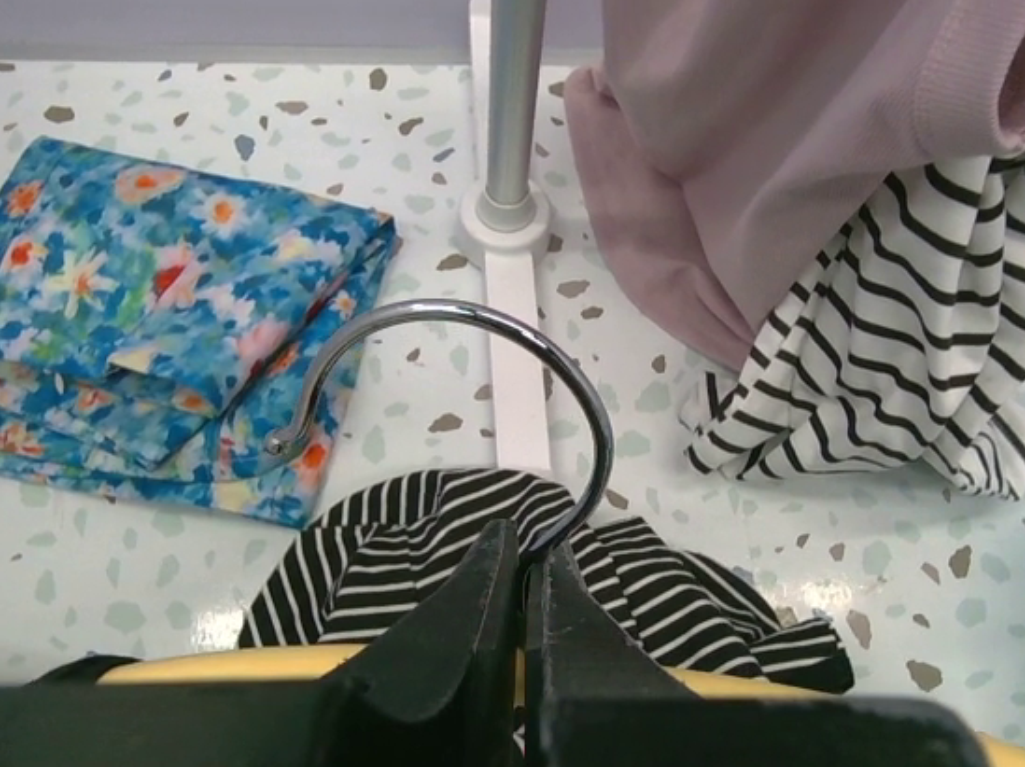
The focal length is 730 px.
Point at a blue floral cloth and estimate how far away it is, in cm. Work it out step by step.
Position in the image: (152, 305)
Edge pixels: (125, 494), (192, 173)
Size in the image = sqrt((192 - 125)^2 + (494 - 173)^2) = 328 px
Physical size ≈ 18.7 cm
Distance from the camera = focal length * physical size / size in the image = 730 * 18.7 / 328 = 41.6 cm
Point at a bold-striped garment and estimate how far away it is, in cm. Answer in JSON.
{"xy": [895, 357], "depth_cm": 32.6}
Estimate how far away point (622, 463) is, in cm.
41.6
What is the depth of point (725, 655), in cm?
29.2
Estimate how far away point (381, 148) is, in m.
0.48
